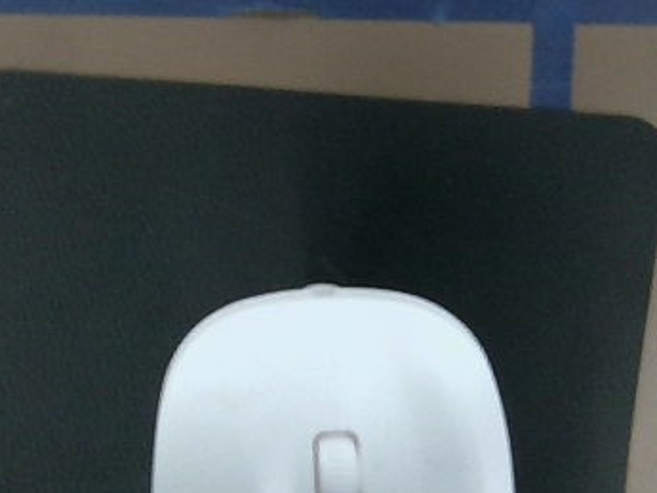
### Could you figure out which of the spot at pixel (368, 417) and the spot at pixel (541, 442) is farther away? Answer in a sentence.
As for the spot at pixel (368, 417) and the spot at pixel (541, 442), the farther away is the spot at pixel (541, 442).

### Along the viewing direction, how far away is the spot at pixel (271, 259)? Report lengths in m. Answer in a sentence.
The picture puts the spot at pixel (271, 259) at a depth of 0.203 metres.

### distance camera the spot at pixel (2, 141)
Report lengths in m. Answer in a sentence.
The distance between the lens and the spot at pixel (2, 141) is 0.191 metres.

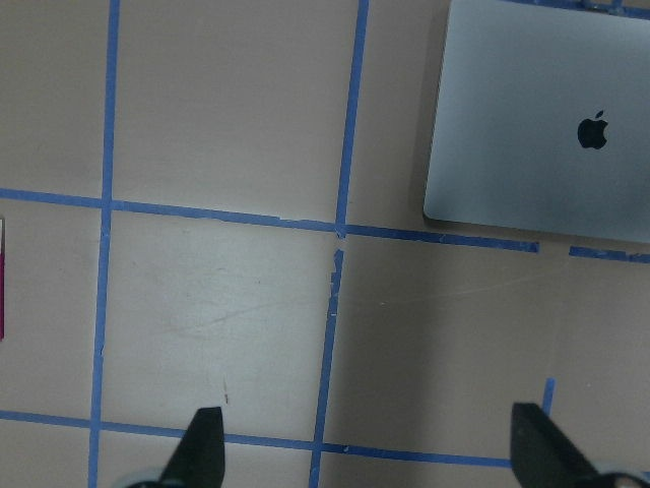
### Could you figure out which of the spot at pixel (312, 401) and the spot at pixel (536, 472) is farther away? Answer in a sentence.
As for the spot at pixel (312, 401) and the spot at pixel (536, 472), the farther away is the spot at pixel (312, 401).

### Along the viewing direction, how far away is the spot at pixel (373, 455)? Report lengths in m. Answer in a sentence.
The picture puts the spot at pixel (373, 455) at a depth of 0.516 metres.

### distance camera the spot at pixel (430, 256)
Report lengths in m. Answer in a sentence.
The distance between the lens and the spot at pixel (430, 256) is 0.490 metres.

